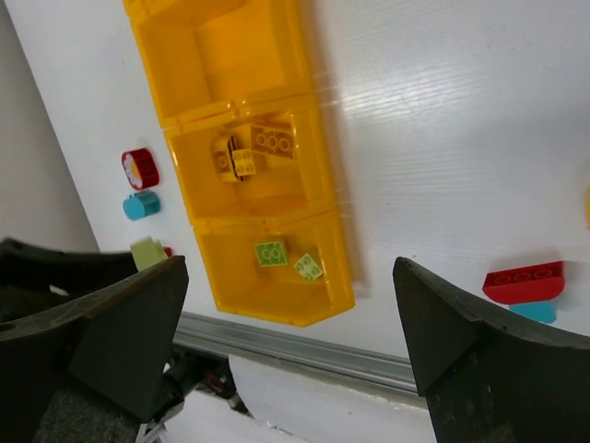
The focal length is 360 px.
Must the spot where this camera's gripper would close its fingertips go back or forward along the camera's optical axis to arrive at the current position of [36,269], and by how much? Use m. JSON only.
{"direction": "forward", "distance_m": 0.130}

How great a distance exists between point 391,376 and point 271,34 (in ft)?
1.380

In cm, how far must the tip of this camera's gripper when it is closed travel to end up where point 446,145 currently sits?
24.2

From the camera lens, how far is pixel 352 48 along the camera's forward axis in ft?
1.131

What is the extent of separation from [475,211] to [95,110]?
2.018 feet

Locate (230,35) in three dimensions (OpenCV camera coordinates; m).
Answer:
(-0.083, -0.210, 0.413)

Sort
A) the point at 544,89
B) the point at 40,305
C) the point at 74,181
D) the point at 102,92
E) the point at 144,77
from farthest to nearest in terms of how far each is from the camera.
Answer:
the point at 74,181, the point at 102,92, the point at 144,77, the point at 544,89, the point at 40,305

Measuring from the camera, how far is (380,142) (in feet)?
1.188

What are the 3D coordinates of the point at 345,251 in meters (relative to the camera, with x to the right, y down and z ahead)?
(0.050, 0.039, 0.431)

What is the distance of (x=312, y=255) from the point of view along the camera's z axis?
0.443 metres

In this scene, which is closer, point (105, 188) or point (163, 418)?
point (163, 418)

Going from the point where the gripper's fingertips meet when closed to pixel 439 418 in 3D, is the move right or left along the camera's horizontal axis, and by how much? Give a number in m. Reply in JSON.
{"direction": "right", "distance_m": 0.044}

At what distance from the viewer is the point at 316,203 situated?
14.84 inches

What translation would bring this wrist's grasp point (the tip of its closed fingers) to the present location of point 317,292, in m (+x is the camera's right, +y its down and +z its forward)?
(0.024, 0.072, 0.300)

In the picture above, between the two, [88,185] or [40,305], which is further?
[88,185]

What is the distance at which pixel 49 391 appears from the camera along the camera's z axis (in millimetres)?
70

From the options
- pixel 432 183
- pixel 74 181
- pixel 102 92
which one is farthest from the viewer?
pixel 74 181

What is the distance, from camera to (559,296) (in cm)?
32.0

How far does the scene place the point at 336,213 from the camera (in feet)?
1.276

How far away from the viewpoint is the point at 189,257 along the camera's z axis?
2.000 ft

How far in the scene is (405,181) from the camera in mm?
362

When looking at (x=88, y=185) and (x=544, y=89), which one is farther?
(x=88, y=185)

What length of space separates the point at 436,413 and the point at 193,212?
1.261 feet

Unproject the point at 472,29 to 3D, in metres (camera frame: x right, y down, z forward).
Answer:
(0.136, -0.152, 0.288)

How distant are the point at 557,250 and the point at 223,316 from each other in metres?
0.491

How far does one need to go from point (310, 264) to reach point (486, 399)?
368 mm

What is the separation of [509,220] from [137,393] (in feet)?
1.054
